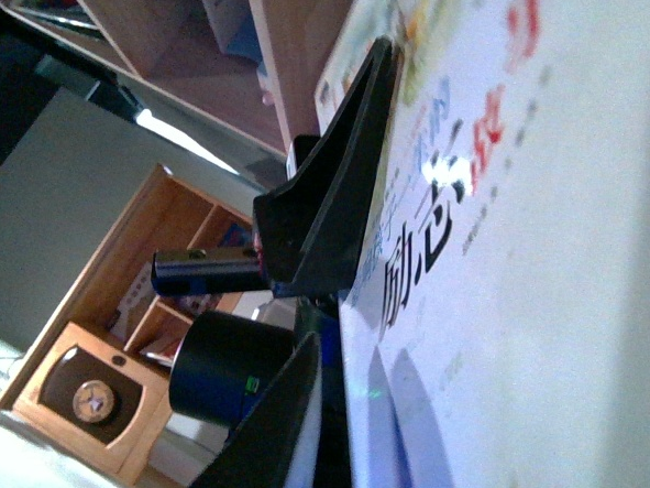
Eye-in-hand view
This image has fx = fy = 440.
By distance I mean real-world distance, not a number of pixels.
Find the distance between the spot at (550, 260) and the spot at (580, 34). Reply in plain English.
4.0 cm or so.
Let me know the depth of the spot at (550, 260). Reply in plain English.
It's roughly 7.3 cm from the lens.
For this image, is the camera closer to the spot at (580, 34) or not, when compared with the spot at (636, 416)?
Nope.
Compute the norm of the vector from the spot at (484, 331) to the spot at (636, 416). Reply in plain English.
3.4 cm
What depth would a depth sensor at the camera report for the spot at (484, 331)? Reply in plain English.
The depth is 8.7 cm.
How far apart, point to point, are the spot at (571, 117) and the spot at (562, 485)? Reply in plain English.
~5.8 cm
